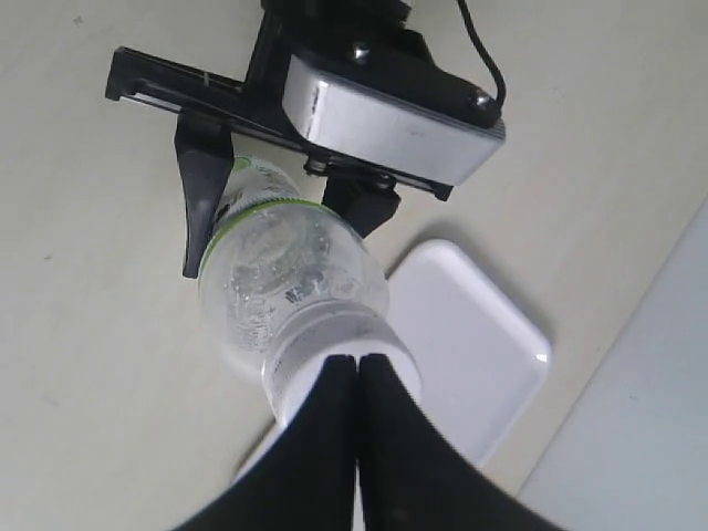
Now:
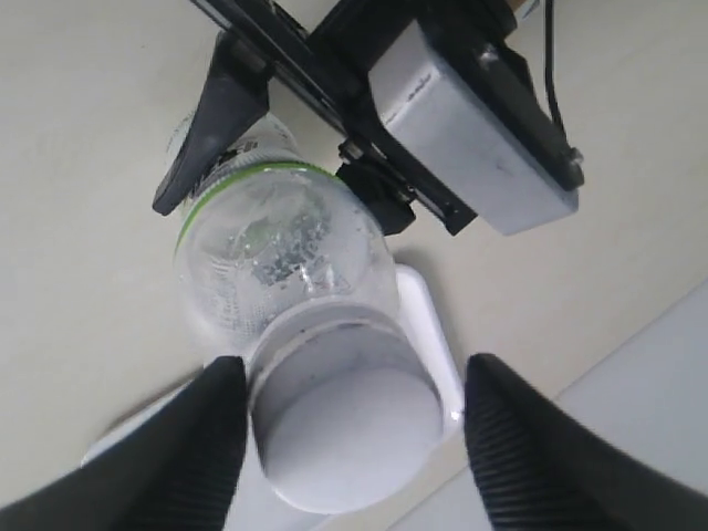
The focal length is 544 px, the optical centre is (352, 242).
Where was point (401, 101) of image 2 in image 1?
[308, 116]
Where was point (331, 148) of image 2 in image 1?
hidden
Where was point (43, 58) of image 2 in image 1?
[62, 192]
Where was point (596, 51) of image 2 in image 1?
out of view
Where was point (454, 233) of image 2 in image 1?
[445, 199]
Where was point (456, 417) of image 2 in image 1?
[543, 359]
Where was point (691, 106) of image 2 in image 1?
out of view
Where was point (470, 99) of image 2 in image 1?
[360, 91]
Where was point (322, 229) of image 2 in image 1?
[295, 239]
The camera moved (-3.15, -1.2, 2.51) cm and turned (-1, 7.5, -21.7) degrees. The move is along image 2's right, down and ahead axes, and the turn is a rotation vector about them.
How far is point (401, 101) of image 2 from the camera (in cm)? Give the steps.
Same point in image 1: (308, 116)
Lens distortion: small
With the camera's turn undone = (308, 116) rotated by (1, -7.5, 21.7) degrees = (289, 83)
Disparity in x = 289 - 401 = -112 px
Pixels from centre = 289 - 352 = -63 px
Depth = (focal length * move right - pixels from centre * move ahead) / disparity = (544 * (-3.15) - (-63) * 2.51) / (-112) = (-1713.6 - (-158.13)) / (-112) = -1555.47 / (-112) = 13.9 cm
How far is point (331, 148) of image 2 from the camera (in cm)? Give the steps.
Same point in image 1: hidden, so can't triangulate
Depth by eye ~ 33.5 cm
